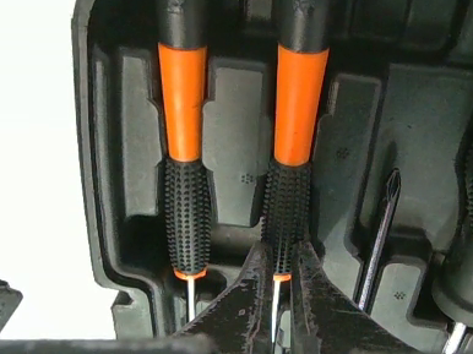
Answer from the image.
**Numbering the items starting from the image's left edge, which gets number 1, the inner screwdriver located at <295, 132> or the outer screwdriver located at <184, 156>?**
the outer screwdriver

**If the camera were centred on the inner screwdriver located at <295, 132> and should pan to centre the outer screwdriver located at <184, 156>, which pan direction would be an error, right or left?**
right

